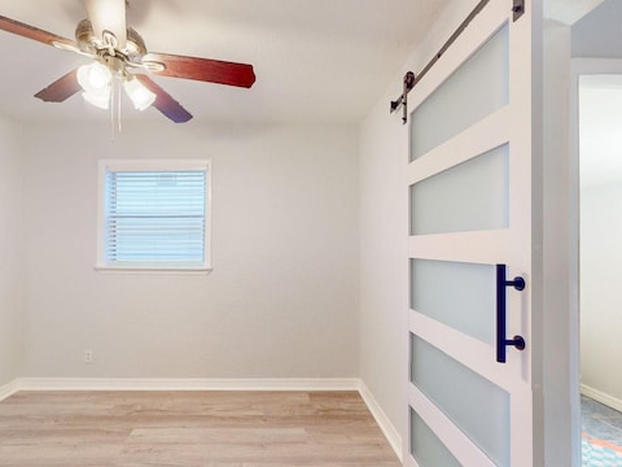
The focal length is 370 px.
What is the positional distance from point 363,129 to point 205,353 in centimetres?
246

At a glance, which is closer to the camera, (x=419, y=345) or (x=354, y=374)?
(x=419, y=345)

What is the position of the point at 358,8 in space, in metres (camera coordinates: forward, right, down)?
(1.78, 0.21, -1.06)

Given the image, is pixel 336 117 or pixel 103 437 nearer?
pixel 103 437

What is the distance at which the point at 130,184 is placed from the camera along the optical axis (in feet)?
10.8

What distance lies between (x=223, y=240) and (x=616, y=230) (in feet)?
10.7

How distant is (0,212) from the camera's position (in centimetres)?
283

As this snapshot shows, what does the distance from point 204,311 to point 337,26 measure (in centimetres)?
249

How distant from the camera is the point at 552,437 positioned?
1.33 metres

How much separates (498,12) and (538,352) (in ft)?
3.57

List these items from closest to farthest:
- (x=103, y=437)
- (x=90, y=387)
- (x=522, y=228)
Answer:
1. (x=522, y=228)
2. (x=103, y=437)
3. (x=90, y=387)

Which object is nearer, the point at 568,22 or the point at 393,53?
the point at 568,22

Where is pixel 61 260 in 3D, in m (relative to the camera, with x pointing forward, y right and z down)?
(3.11, -2.27, 0.24)

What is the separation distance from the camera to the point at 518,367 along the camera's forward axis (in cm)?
118

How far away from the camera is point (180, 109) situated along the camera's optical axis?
82.1 inches

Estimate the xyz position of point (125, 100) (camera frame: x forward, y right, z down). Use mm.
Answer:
(2719, -1449, -1032)

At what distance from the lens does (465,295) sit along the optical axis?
1.53m

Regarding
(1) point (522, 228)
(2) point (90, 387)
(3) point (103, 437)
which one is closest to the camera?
(1) point (522, 228)

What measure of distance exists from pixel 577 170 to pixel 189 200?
281 cm

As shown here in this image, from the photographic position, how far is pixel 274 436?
2.51 meters

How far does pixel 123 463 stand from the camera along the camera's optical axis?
211 cm

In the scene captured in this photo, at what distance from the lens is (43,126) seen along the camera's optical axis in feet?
10.2

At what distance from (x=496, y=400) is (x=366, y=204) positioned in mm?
2066
